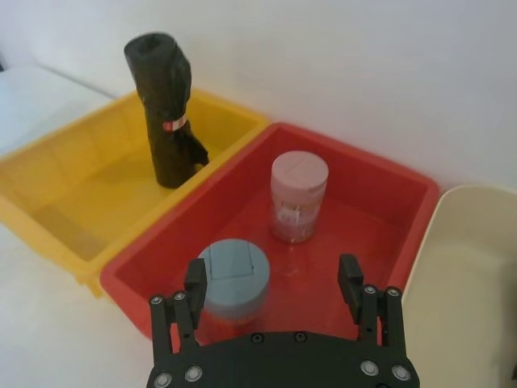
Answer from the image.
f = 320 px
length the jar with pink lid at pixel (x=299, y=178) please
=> 9.0cm.
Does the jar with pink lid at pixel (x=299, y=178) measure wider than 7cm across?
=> No.
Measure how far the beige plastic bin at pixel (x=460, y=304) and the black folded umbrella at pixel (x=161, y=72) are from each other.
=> 33.0cm.
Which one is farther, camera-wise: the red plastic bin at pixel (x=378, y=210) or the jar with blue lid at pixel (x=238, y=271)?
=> The red plastic bin.
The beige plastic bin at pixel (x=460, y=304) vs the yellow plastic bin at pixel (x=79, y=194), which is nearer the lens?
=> The beige plastic bin.
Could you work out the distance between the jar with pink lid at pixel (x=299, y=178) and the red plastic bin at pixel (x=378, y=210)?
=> 11.6cm.
